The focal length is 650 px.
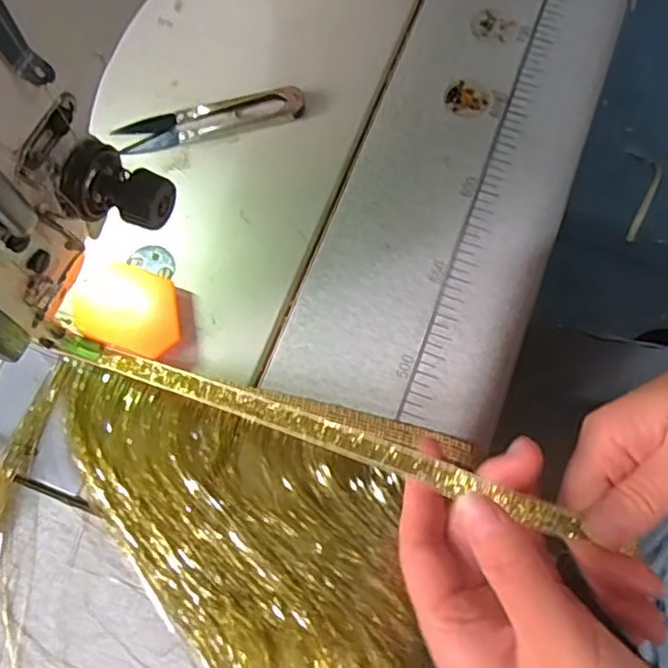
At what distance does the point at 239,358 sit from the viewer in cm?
30.8

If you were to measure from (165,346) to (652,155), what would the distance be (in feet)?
3.57

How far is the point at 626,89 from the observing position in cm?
114.5

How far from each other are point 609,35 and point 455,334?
0.20 meters

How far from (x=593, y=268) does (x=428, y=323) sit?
826 millimetres

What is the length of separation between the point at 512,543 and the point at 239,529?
0.392 ft

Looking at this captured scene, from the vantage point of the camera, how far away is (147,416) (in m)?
0.30

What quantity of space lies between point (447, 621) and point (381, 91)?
0.870ft

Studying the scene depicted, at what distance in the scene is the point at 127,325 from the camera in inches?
12.10

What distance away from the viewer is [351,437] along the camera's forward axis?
259 millimetres

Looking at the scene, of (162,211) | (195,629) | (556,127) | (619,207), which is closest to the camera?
(162,211)

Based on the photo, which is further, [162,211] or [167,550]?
[167,550]

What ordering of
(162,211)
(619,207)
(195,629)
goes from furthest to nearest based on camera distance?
1. (619,207)
2. (195,629)
3. (162,211)

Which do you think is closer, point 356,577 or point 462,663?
point 462,663

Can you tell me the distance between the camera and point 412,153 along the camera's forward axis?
0.34 metres

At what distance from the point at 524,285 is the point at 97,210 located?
0.20m

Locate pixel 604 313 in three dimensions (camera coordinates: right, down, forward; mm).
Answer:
(432, -33, 1038)

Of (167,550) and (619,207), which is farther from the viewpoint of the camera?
(619,207)

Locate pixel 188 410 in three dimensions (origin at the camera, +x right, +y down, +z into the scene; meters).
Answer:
(-0.066, 0.035, 0.295)

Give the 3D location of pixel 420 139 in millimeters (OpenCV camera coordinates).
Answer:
(45, -101, 339)

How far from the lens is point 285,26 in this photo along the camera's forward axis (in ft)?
1.22

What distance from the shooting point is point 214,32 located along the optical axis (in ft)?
1.21

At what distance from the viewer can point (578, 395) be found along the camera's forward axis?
1.462 feet
